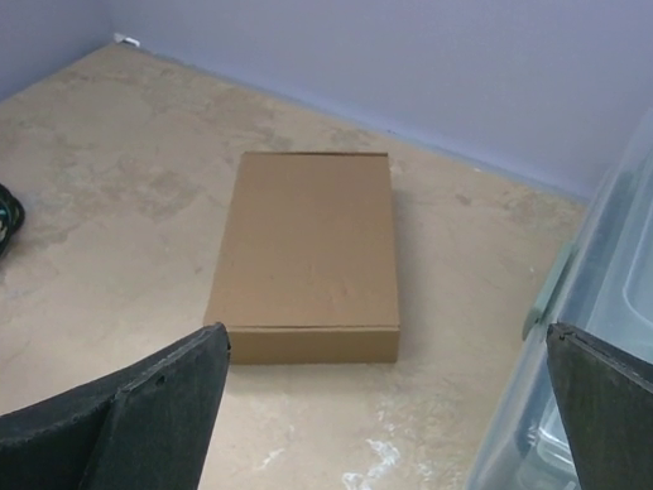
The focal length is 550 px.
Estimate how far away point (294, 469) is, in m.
0.479
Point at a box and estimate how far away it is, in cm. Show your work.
Position in the image: (305, 307)
Opposite edges: (219, 258), (394, 258)
Apparent span = 394 − 219 = 175 px
Physical span ≈ 18.0 cm
Distance = focal length × physical span / apparent span = 550 × 18.0 / 175 = 56.6 cm
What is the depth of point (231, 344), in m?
0.519
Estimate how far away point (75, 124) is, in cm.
79.5
